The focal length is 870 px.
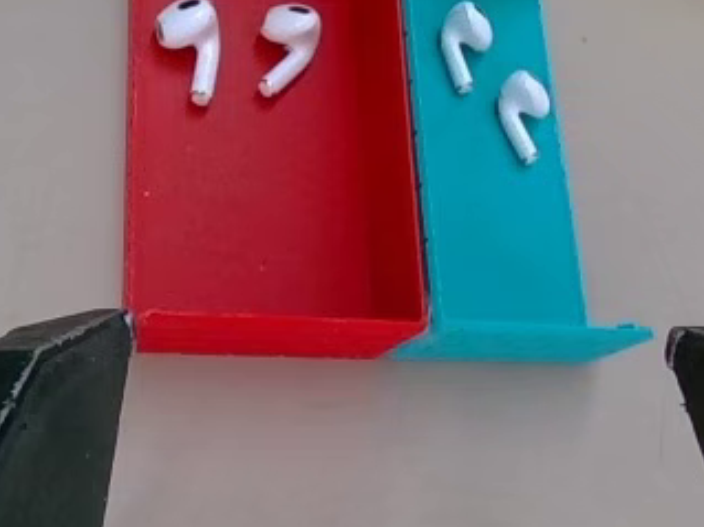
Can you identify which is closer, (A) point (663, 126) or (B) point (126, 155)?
(B) point (126, 155)

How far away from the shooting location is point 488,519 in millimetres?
245

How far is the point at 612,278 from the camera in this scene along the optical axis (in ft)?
0.964

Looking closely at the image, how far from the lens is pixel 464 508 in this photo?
0.244 meters

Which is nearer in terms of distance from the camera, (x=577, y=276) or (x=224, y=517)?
(x=224, y=517)

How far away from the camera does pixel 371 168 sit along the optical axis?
0.863 feet

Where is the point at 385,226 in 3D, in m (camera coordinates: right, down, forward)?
(0.010, -0.011, 0.252)

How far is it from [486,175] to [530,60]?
0.053m

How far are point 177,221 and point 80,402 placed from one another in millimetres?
162

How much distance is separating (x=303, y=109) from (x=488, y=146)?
2.50 inches

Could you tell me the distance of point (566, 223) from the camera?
290 mm

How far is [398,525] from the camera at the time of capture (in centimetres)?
23.5

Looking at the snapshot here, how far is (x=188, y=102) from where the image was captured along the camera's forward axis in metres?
0.256

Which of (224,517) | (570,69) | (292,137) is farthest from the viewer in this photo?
(570,69)

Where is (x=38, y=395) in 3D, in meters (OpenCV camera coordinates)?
(-0.026, 0.011, 0.072)

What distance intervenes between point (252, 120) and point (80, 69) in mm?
51

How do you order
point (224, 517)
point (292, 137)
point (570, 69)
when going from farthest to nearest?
point (570, 69) > point (292, 137) > point (224, 517)

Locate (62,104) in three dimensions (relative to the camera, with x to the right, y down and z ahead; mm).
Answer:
(-81, -44, 246)

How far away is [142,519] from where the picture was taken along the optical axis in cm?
21.3

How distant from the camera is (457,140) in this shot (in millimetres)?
286

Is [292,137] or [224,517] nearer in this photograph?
[224,517]

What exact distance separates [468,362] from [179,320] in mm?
96

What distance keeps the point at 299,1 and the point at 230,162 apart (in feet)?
0.217
